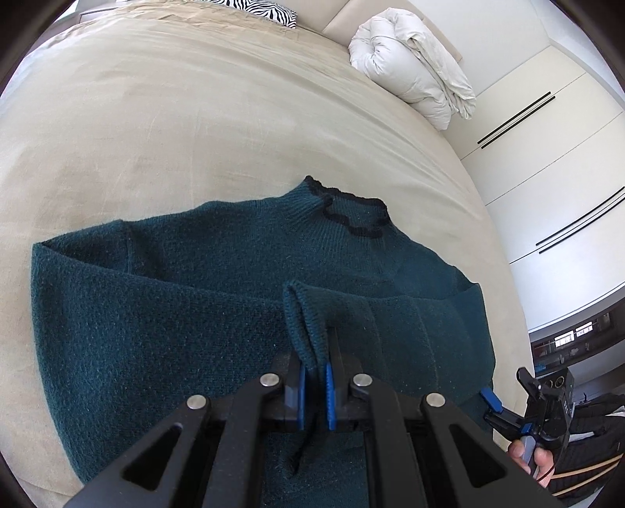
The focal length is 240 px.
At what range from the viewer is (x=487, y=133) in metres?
1.403

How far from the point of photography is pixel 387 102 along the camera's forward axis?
67.9 centimetres

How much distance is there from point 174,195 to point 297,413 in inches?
6.07

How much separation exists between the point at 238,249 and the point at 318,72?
568mm

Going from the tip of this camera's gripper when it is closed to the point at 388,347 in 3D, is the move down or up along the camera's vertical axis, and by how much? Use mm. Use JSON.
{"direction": "down", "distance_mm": 23}

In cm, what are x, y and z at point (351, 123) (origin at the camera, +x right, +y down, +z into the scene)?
(6.9, -26.7, 37.3)

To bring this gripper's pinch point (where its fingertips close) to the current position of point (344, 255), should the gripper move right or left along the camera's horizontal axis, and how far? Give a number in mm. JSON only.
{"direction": "right", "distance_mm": 27}

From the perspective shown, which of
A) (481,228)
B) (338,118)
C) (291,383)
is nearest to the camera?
(291,383)

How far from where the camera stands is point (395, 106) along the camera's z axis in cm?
71.8

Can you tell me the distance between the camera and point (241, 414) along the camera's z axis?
59mm

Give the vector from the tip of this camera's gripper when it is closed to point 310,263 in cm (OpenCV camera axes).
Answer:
(-0.2, -3.9, 4.9)

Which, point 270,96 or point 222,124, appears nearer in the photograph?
point 222,124

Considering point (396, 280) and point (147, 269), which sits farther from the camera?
point (396, 280)

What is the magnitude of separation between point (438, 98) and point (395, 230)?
1.124 m

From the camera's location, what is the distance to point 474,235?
543 mm

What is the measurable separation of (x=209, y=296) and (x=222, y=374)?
0.140ft

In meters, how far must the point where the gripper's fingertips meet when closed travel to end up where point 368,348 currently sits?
0.045

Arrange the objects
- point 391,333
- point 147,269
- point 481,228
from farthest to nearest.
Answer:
point 481,228 > point 391,333 > point 147,269

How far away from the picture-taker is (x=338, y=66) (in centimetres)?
62.7

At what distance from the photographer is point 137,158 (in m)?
0.131

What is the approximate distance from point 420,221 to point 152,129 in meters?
0.374

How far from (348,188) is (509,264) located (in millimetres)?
1748

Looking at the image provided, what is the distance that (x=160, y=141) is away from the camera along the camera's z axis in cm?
14.8

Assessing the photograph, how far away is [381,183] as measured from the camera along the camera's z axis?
32.2 centimetres

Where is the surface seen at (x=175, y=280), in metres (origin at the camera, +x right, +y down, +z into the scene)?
(-0.077, 0.006, 0.118)

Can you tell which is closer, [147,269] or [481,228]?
[147,269]

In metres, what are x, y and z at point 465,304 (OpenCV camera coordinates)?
(0.226, 0.052, 0.301)
